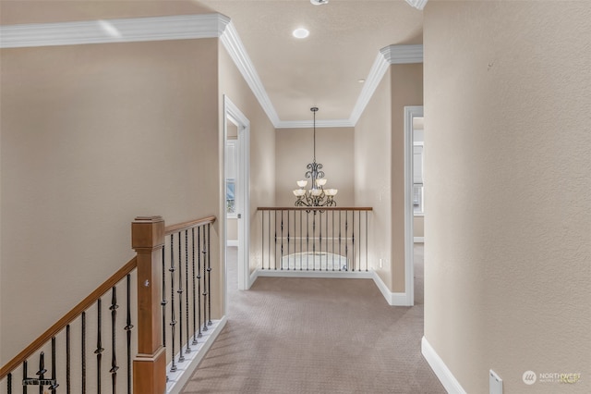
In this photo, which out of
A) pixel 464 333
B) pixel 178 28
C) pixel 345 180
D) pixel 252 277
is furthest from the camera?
pixel 345 180

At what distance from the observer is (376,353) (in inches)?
87.8

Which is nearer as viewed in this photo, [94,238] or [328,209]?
[94,238]

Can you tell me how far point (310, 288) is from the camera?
379 centimetres

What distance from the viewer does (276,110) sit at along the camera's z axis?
5492 mm

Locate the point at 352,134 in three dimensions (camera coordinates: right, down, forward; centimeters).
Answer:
(126, -138, 642)

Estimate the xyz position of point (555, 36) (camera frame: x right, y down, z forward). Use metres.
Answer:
(0.87, -0.54, 0.97)

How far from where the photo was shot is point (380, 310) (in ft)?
10.1

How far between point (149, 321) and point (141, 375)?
0.90 ft

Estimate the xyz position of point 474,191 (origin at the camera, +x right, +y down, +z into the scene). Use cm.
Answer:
(92, -3, 150)

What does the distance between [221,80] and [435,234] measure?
226cm

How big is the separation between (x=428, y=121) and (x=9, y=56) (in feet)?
12.9

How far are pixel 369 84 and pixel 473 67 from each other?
267cm

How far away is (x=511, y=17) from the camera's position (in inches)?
47.1

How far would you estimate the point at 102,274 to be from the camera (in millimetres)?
2730

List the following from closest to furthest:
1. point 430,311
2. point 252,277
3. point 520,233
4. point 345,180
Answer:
point 520,233 → point 430,311 → point 252,277 → point 345,180

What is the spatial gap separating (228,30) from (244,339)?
2.78 meters

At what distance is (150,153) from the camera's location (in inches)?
107

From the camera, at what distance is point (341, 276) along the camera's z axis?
4211mm

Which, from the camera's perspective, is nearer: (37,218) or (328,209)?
(37,218)

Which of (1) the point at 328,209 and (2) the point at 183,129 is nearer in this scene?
(2) the point at 183,129

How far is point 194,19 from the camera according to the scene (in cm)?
259

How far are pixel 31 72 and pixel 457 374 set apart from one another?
4328mm
